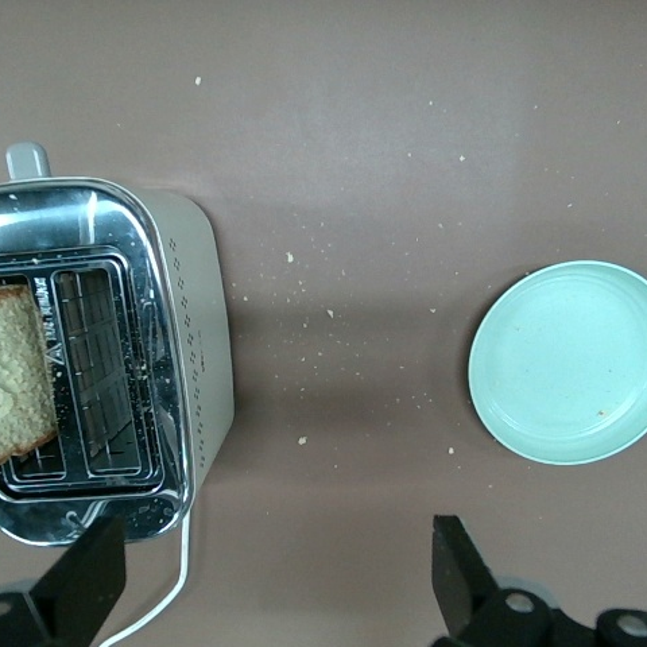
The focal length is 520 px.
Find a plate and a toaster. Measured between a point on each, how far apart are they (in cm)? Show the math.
Plate: pixel (576, 353), depth ≈ 50.2 cm
Toaster: pixel (117, 262), depth ≈ 31.9 cm
Gap across the image ≈ 37.9 cm
Depth gap = 50.2 − 31.9 = 18.3 cm
Straight-line distance = √(gap across the image² + depth gap²) = √(37.9² + 18.3²) = 42.1 cm
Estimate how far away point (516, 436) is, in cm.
51.6
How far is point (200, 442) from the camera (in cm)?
37.4
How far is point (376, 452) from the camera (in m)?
0.534
